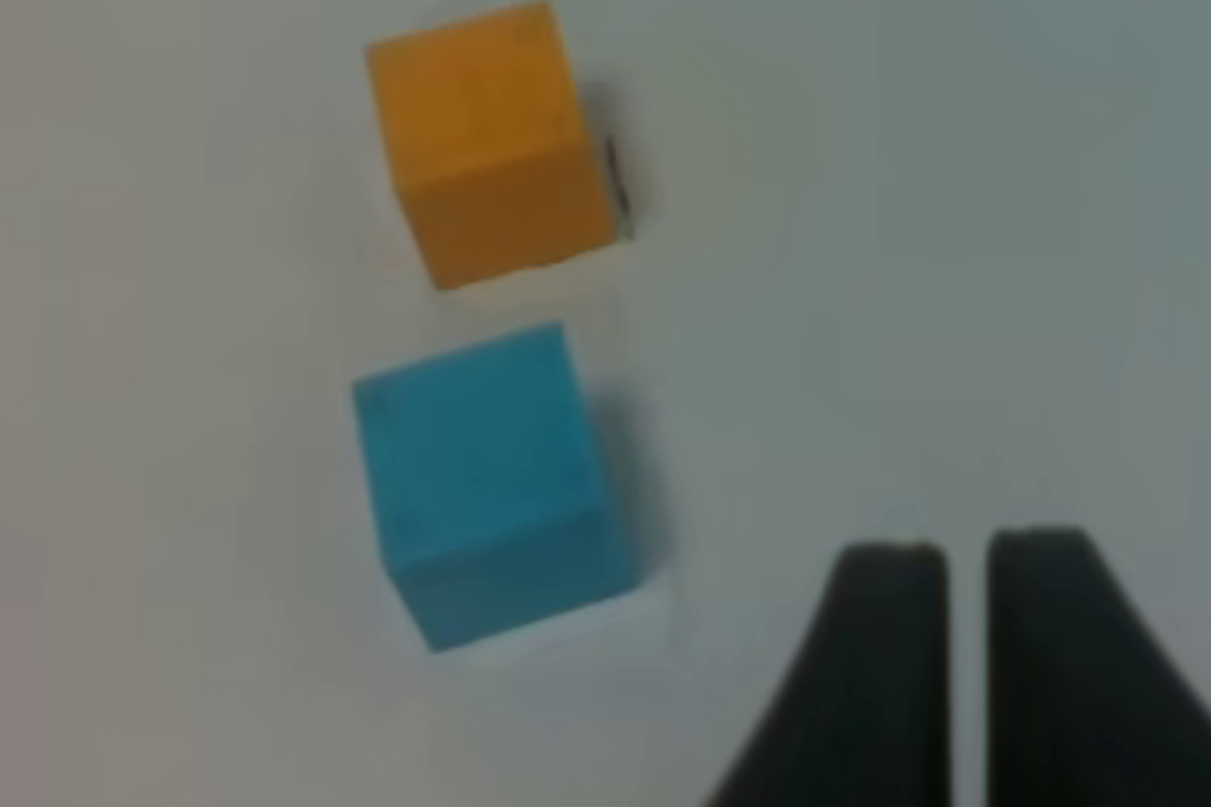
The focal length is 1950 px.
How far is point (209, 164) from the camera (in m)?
0.452
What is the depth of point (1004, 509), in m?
0.389
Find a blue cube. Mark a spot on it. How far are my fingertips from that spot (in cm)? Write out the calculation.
Where the fingertips would meet: at (945, 649), depth ≈ 12.0 cm
Blue cube: at (489, 476), depth ≈ 35.6 cm
Ahead = object depth - fingertip depth = 35.6 - 12.0 = 23.6 cm
Right of the fingertips ≈ -7.3 cm
Down from the fingertips ≈ 2.9 cm
Straight-line distance = √(ahead² + right² + down²) = √(23.6² + (-7.3)² + 2.9²) = 24.9 cm
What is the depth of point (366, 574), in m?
0.387
